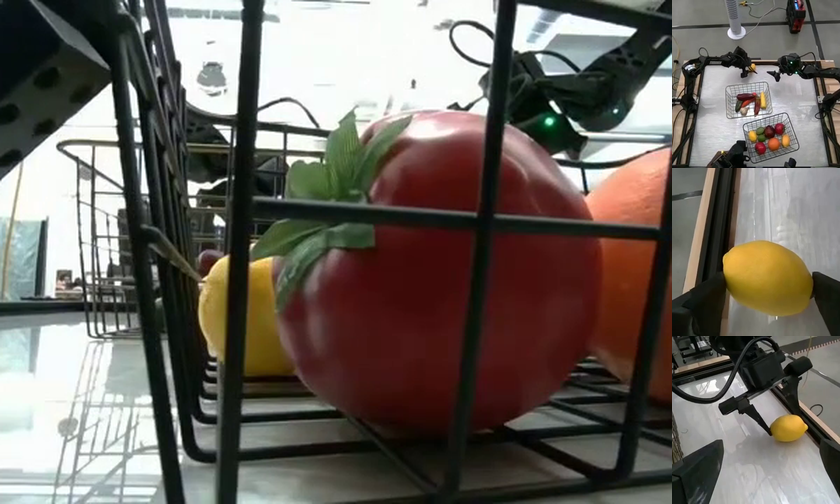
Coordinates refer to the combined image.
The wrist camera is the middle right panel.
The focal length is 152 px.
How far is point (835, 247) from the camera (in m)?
0.137
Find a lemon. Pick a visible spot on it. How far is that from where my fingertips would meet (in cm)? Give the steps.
Where the fingertips would meet: pixel (769, 280), depth ≈ 11.0 cm
Lemon: pixel (767, 277), depth ≈ 9.1 cm
Forward = object depth − fingertip depth = 9.1 − 11.0 = -1.9 cm
Right of the fingertips ≈ -0.3 cm
Down from the fingertips ≈ -0.4 cm
Total distance = √(forward² + right² + down²) = √((-1.9)² + (-0.3)² + (-0.4)²) = 2.0 cm
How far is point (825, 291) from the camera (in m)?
0.086
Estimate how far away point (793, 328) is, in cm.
12.0
